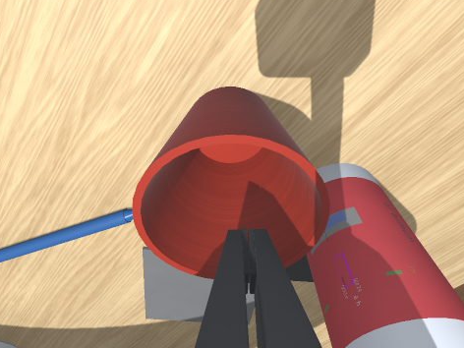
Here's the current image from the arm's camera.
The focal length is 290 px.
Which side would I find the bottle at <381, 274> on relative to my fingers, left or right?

right

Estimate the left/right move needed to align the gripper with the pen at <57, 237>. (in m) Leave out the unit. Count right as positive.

-0.130

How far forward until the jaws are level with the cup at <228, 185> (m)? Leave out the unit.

0.047

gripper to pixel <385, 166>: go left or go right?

right

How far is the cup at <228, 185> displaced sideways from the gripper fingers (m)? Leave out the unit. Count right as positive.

-0.007

